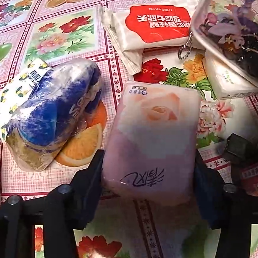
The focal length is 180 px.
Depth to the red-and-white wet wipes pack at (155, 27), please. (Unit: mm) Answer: about 146mm
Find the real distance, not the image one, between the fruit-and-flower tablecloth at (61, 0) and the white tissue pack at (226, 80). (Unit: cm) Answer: about 28.8cm
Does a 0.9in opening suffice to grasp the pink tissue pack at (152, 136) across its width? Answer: no
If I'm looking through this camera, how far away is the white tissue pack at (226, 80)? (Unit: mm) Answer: about 143mm
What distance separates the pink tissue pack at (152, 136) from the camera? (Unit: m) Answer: about 0.108m
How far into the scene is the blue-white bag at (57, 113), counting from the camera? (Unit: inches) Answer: about 4.0in
